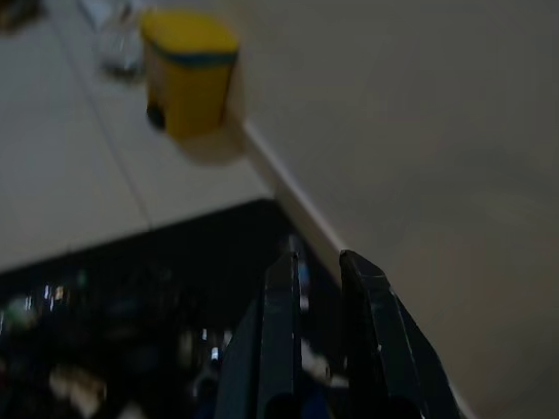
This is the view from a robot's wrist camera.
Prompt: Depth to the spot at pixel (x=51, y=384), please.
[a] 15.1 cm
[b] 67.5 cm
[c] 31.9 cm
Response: [b] 67.5 cm

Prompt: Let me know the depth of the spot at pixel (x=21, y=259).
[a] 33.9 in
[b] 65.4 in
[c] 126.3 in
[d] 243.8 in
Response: [a] 33.9 in

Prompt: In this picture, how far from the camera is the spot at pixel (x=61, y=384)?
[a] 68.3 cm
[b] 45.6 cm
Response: [a] 68.3 cm

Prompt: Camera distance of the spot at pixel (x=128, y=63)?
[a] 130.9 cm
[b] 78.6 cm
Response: [a] 130.9 cm

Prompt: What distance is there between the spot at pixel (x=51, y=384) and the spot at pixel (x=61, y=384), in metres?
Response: 0.014 m.

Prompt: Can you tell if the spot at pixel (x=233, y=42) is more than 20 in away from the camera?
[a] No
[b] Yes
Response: [b] Yes

